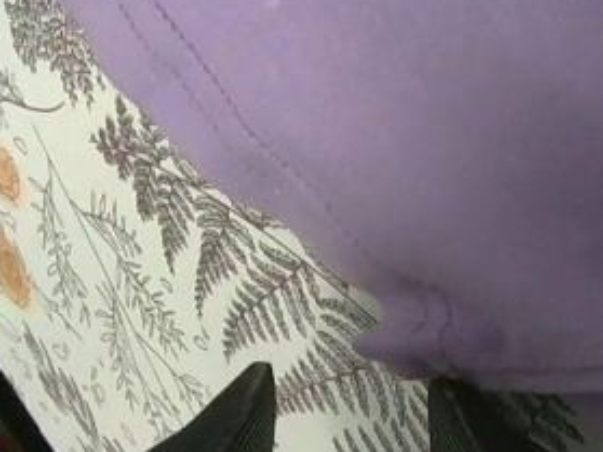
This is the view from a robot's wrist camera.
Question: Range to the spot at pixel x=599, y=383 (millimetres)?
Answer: 101 millimetres.

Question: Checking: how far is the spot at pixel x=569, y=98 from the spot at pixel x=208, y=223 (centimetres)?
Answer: 11.0 centimetres.

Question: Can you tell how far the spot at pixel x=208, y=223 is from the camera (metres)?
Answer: 0.191 metres.

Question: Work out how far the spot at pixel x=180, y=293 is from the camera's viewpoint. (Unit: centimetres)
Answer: 20.9 centimetres.

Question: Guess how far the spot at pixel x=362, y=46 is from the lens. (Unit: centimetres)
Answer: 11.4 centimetres.

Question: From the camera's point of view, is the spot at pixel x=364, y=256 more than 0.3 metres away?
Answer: No.

